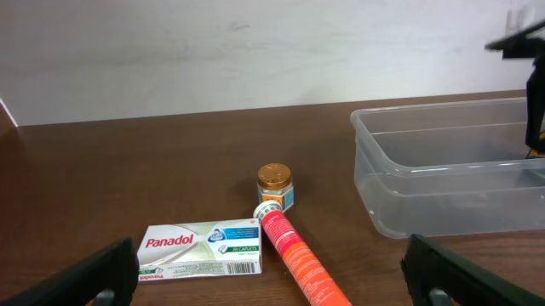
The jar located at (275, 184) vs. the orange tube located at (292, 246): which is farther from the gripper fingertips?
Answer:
The jar
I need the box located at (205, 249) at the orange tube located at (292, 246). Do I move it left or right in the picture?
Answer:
Right
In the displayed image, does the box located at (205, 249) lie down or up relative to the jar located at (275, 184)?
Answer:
Down
